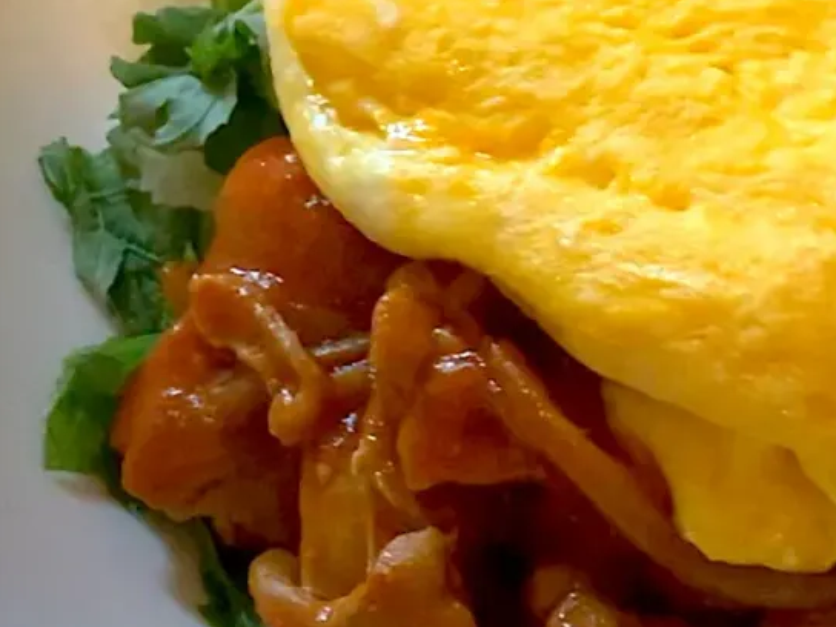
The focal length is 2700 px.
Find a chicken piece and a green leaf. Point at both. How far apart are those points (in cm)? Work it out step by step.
Chicken piece: at (254, 357), depth: about 33.0 cm
Green leaf: at (119, 232), depth: about 35.8 cm
Offset in the image plane: about 2.6 cm
Depth offset = 35.8 - 33.0 = 2.8 cm
Distance = sqrt(offset in the image plane^2 + depth offset^2) = sqrt(2.6^2 + 2.8^2) = 3.8 cm
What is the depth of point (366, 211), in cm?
32.7
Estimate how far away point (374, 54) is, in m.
0.34
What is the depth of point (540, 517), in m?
0.33
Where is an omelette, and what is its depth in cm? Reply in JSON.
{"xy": [673, 102], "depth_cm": 32.9}
